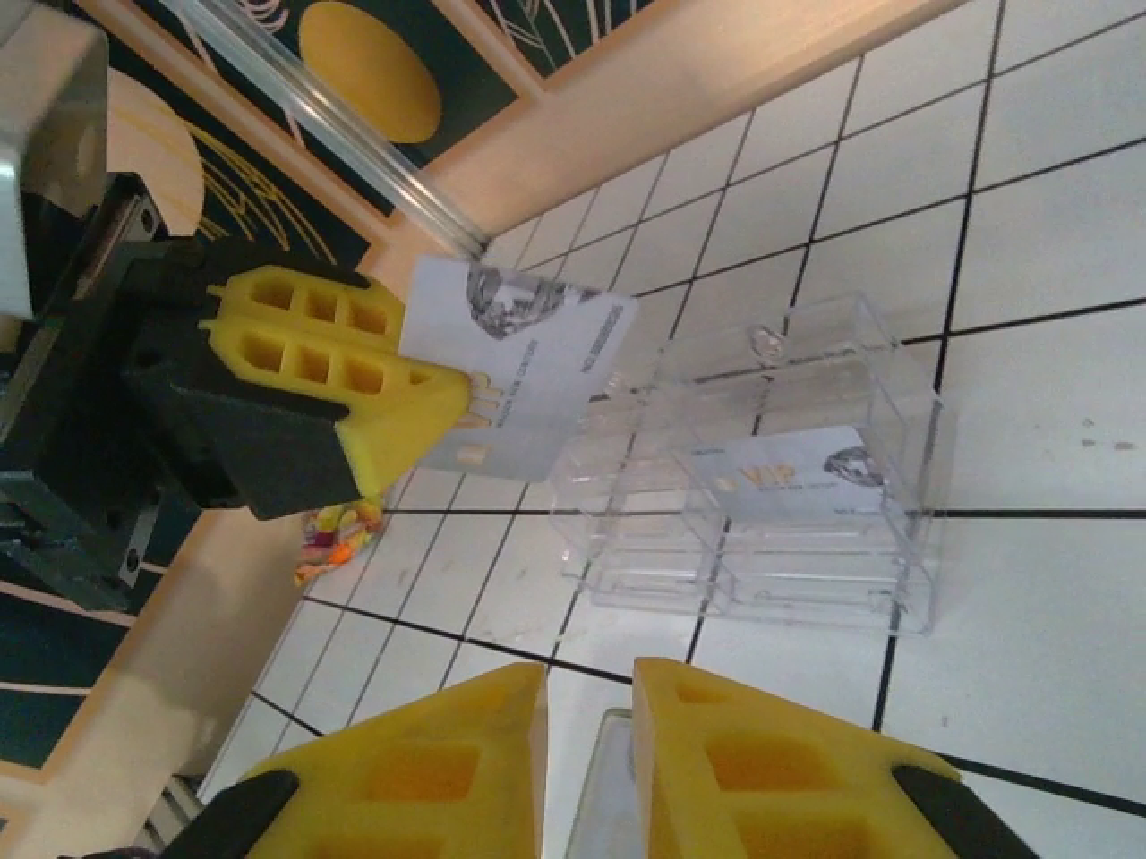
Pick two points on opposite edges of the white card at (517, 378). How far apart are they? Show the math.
Real size ≈ 5.2 cm
Edges: (403, 355), (595, 394)
Size in the image = √((595 − 403)² + (394 − 355)²) = 196 px
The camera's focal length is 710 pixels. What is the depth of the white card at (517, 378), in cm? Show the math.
Distance = focal length × real size / size in the image = 710 × 5.2 / 196 = 18.8 cm
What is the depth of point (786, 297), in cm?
45.3
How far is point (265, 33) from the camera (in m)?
0.802
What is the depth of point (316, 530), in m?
0.717
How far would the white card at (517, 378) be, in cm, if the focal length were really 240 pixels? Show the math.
Distance = focal length × real size / size in the image = 240 × 5.2 / 196 = 6.4 cm
